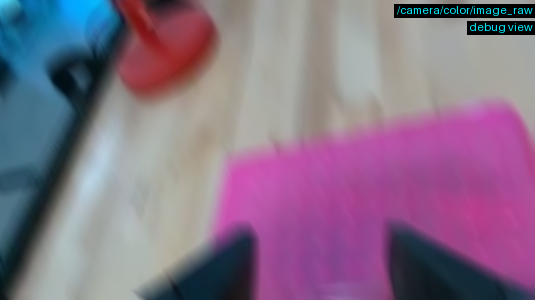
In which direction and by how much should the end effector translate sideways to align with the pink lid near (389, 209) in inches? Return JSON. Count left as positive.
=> {"left_in": -2.0}
